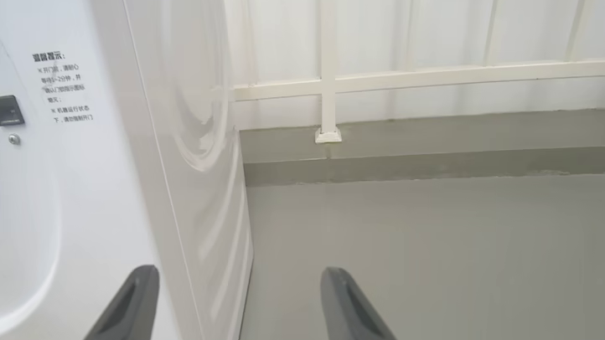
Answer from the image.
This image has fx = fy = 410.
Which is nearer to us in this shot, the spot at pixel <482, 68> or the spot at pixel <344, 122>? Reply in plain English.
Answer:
Going with the spot at pixel <482, 68>.
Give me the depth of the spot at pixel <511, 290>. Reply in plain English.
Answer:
About 2.5 ft from the camera.
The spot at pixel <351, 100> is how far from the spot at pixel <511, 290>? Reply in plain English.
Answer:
It comes to 2.5 ft.
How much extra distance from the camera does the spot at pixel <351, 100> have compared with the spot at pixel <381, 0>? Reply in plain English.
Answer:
The spot at pixel <351, 100> is 0.6 ft farther back.
